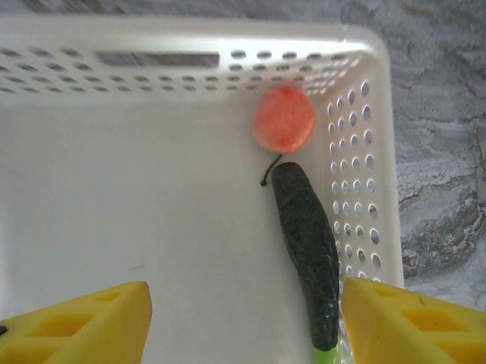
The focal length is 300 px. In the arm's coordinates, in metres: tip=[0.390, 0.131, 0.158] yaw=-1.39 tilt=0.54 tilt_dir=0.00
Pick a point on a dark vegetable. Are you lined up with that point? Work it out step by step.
Dark vegetable: at (304, 224)
Where the gripper would land: (227, 244)
Offset right in the picture ≈ 0.053 m
Offset up in the picture ≈ 0.016 m
Picture right, in the arm's axes = (cos(yaw), sin(yaw)) = (cos(-1.39), sin(-1.39)) = (0.180, -0.984)
Picture up, in the arm's axes = (-sin(yaw), cos(yaw)) = (0.984, 0.180)
Move = offset right * picture right + offset up * picture up = 0.053 * (0.180, -0.984) + 0.016 * (0.984, 0.180) = (0.025, -0.049) m
Goal = tip + move = (0.390, 0.131) + (0.025, -0.049) = (0.415, 0.082) m
Length of the move = sqrt(0.025^2 + (-0.049)^2) = 0.055 m
Lined up (within 0.02 m)? 0.055 >= 0.02, so no
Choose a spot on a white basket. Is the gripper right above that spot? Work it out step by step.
White basket: at (134, 164)
Where the gripper would land: (227, 244)
Offset right in the picture ≈ -0.069 m
Offset up in the picture ≈ 0.060 m
Picture right, in the arm's axes = (cos(yaw), sin(yaw)) = (cos(-1.39), sin(-1.39)) = (0.180, -0.984)
Picture up, in the arm's axes = (-sin(yaw), cos(yaw)) = (0.984, 0.180)
Move = offset right * picture right + offset up * picture up = -0.069 * (0.180, -0.984) + 0.060 * (0.984, 0.180) = (0.047, 0.079) m
Goal = tip + move = (0.390, 0.131) + (0.047, 0.079) = (0.437, 0.210) m
Length of the move = sqrt(0.047^2 + 0.079^2) = 0.092 m
Lined up (within 0.02 m)? 0.092 >= 0.02, so no
